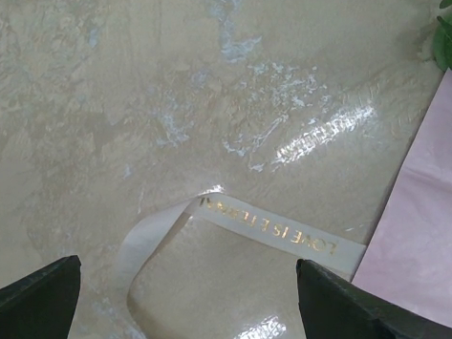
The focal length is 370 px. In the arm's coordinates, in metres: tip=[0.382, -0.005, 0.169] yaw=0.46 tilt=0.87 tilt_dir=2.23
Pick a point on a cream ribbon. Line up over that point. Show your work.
Cream ribbon: at (270, 229)
Spot straight below the gripper: (237, 235)
Offset right in the picture ≈ 0.026 m
Offset up in the picture ≈ 0.006 m
Picture right, in the arm's axes = (cos(yaw), sin(yaw)) = (cos(0.46), sin(0.46)) = (0.896, 0.444)
Picture up, in the arm's axes = (-sin(yaw), cos(yaw)) = (-0.444, 0.896)
Move = offset right × picture right + offset up × picture up = 0.026 × (0.896, 0.444) + 0.006 × (-0.444, 0.896) = (0.021, 0.017) m
New position = tip + move = (0.382, -0.005) + (0.021, 0.017) = (0.403, 0.012) m
Length of the move = √(0.021² + 0.017²) = 0.027 m
Lined up already (within 0.02 m)? 0.027 ≥ 0.02, so no
